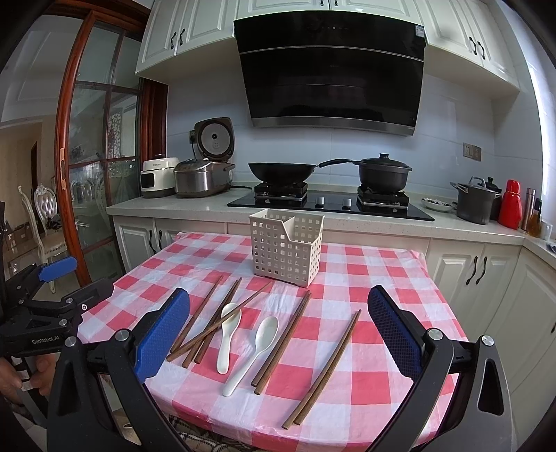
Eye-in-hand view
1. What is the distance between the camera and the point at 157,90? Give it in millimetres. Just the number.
1171
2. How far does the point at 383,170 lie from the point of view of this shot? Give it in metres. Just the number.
0.762
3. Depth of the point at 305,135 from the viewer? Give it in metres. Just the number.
1.142
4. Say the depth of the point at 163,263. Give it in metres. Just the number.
0.551
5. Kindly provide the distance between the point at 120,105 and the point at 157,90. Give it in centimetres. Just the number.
32.9
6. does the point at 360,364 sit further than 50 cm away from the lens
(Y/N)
N
